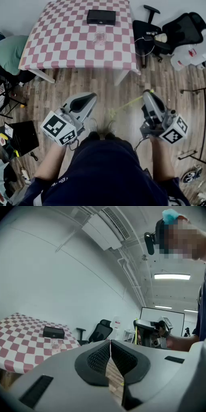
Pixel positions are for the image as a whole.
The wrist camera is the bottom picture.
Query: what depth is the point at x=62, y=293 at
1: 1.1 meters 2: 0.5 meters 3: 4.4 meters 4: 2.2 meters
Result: 1
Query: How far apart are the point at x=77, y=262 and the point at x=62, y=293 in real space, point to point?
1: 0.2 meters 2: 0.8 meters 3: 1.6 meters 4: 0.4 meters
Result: 2
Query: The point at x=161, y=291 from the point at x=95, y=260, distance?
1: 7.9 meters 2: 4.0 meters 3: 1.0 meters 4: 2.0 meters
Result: 2
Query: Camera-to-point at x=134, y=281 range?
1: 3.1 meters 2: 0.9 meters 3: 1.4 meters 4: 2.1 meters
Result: 4
